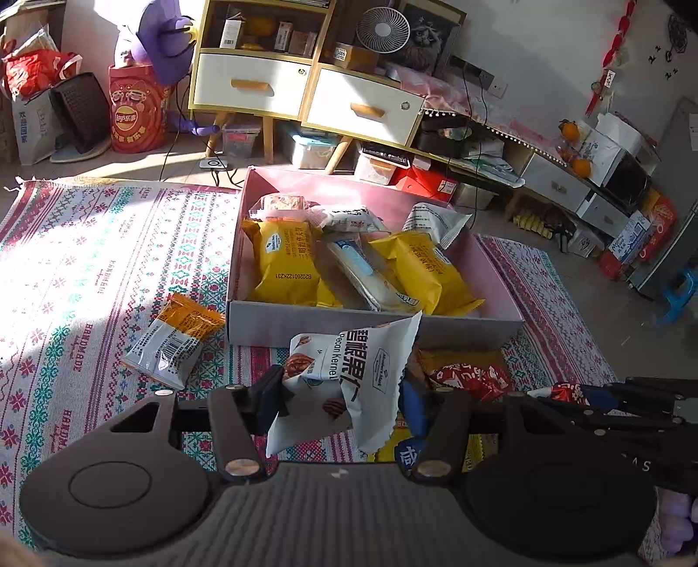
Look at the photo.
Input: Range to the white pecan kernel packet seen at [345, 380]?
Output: Roughly 0.130m.
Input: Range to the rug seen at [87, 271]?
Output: Roughly 0.218m.
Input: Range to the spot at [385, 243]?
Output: Roughly 0.295m.
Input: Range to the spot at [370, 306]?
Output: Roughly 0.257m.
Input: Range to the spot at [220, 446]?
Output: Roughly 0.068m.
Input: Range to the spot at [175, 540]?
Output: Roughly 0.036m.
